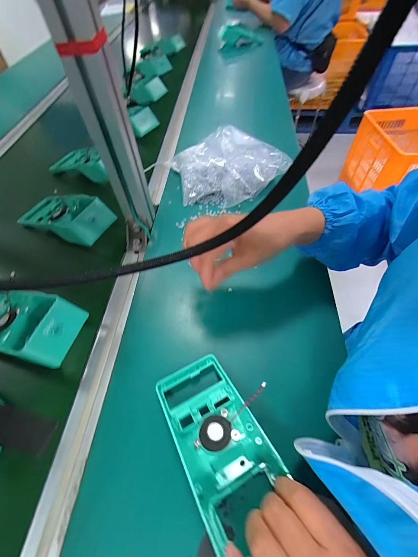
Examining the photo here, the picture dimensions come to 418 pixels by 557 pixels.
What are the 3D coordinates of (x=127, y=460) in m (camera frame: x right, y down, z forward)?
(-0.092, 0.207, 0.287)

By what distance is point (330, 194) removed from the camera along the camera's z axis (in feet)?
1.06

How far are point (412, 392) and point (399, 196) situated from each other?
9.45 inches

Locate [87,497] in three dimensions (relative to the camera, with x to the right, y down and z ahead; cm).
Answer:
(-12.5, 22.7, 26.1)

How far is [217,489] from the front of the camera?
247 millimetres

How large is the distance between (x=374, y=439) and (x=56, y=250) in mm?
515

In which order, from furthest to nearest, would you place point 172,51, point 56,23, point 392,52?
point 392,52 > point 172,51 > point 56,23

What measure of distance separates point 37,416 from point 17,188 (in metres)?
1.28

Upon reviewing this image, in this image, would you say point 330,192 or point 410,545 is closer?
point 410,545

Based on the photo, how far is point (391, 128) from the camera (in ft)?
4.94

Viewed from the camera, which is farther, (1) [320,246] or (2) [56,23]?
(1) [320,246]

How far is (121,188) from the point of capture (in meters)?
0.38

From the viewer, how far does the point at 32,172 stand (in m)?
1.11

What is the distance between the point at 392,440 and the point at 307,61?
177.8cm

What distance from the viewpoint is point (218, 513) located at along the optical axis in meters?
0.24

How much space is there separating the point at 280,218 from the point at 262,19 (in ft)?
5.33

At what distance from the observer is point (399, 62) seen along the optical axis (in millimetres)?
1605

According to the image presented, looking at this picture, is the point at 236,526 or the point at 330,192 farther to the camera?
the point at 330,192

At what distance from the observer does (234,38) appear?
41.73 inches

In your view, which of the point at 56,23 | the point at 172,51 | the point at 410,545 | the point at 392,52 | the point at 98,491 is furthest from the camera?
the point at 392,52

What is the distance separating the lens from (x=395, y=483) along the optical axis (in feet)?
0.51

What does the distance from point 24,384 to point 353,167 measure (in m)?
1.96

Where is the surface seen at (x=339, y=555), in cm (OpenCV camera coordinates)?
(8.7, 18.3, 16.7)
